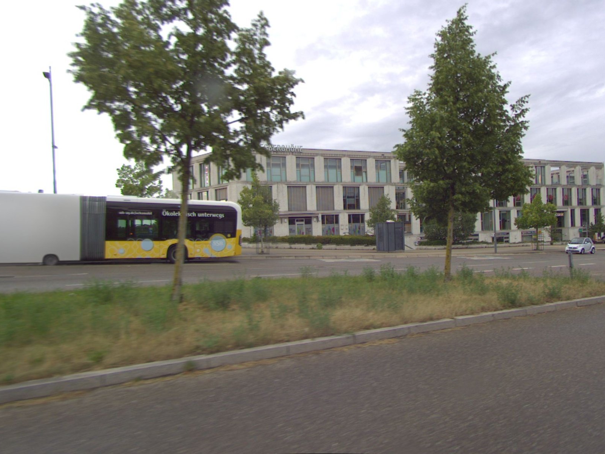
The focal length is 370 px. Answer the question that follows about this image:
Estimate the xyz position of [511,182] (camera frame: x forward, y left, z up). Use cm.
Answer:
(931, -541, 110)

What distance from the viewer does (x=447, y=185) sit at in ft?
33.6

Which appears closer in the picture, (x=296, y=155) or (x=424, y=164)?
(x=424, y=164)

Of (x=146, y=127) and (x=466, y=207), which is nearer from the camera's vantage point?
(x=146, y=127)

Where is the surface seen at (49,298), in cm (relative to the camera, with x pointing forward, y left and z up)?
(759, 490, -134)

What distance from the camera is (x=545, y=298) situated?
7.22 meters

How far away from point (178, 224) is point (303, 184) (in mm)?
46643

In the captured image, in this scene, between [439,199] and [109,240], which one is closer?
[439,199]

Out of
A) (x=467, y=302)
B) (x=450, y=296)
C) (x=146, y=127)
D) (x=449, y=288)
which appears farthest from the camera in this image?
(x=449, y=288)

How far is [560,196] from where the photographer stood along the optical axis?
69.6m

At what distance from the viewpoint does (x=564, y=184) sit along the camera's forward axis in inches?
2757

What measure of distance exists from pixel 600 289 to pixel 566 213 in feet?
250

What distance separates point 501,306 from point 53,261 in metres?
19.7

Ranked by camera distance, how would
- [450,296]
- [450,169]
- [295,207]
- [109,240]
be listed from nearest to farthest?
[450,296]
[450,169]
[109,240]
[295,207]

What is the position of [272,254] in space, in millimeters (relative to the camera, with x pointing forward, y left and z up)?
(24707, 1909, -1767)

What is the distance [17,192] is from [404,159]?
17.9 meters

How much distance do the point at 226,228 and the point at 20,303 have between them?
15142 millimetres

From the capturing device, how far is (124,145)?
6588 mm

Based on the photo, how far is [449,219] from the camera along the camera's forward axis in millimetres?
10012

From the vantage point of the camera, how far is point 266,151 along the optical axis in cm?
744

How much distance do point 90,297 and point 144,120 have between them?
10.8ft

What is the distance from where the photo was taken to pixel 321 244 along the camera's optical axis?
37.9 meters

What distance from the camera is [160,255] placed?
2000 centimetres
